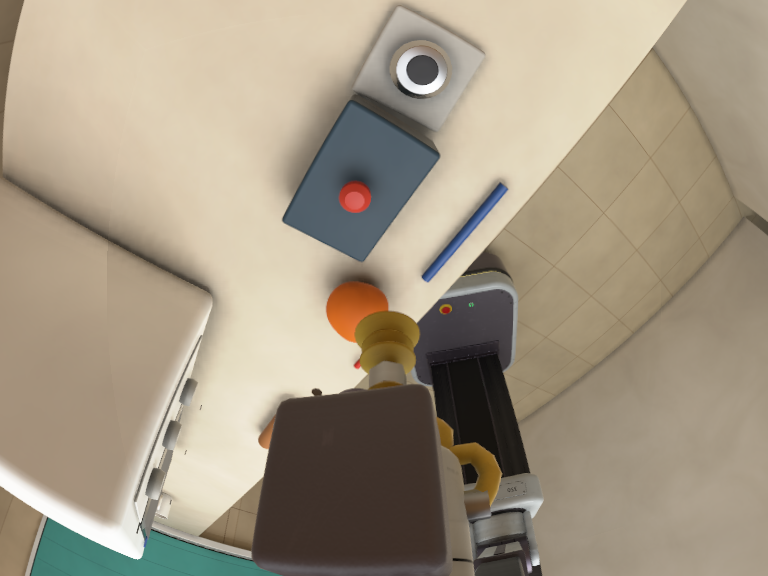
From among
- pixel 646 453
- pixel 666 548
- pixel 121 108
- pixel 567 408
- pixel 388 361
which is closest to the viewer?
pixel 388 361

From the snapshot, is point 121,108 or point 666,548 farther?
point 666,548

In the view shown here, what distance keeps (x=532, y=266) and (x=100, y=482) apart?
5.255 ft

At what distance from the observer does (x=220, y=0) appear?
0.726 feet

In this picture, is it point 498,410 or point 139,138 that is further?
point 498,410

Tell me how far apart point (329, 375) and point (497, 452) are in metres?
0.861

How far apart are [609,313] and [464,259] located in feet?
5.692

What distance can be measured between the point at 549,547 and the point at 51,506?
2.336 metres

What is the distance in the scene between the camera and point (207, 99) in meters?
0.281

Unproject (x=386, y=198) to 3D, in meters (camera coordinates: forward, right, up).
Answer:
(0.301, 0.002, 0.078)

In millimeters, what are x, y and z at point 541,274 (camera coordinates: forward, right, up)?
(1519, 726, 62)

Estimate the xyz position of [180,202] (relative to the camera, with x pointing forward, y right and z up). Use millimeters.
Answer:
(347, -231, 97)

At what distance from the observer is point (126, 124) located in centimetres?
28.4

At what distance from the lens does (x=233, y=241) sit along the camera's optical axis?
381 millimetres

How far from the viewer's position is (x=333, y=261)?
400 mm

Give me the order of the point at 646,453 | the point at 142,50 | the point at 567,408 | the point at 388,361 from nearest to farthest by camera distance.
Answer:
the point at 388,361 → the point at 142,50 → the point at 646,453 → the point at 567,408

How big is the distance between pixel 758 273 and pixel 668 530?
55.01 inches

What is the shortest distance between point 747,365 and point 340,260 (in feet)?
6.516

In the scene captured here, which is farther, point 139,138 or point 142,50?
point 139,138

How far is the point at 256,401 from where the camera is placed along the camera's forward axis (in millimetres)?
576

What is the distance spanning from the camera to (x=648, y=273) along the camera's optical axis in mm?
1514

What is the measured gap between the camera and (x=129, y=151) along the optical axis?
0.303 m

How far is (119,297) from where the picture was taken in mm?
325
